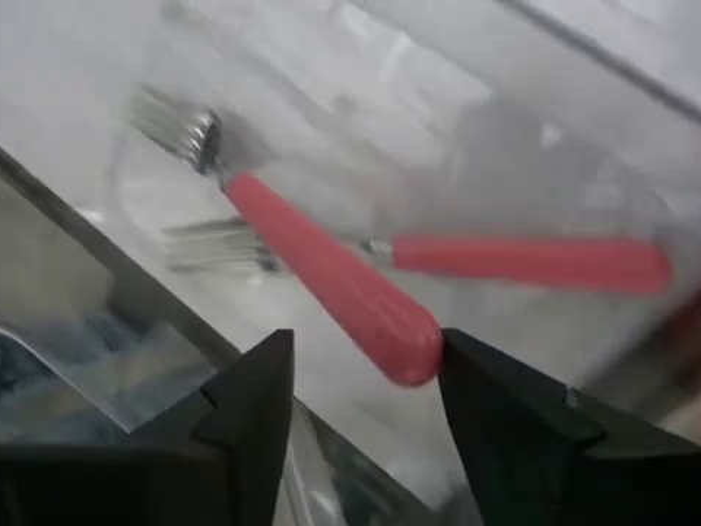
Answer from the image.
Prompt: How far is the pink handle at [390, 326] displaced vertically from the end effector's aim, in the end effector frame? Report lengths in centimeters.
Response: 0.6 up

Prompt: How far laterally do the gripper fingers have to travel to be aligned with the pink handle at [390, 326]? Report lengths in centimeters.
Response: 0.5 to the right

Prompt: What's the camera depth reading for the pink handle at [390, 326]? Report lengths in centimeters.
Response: 10.5

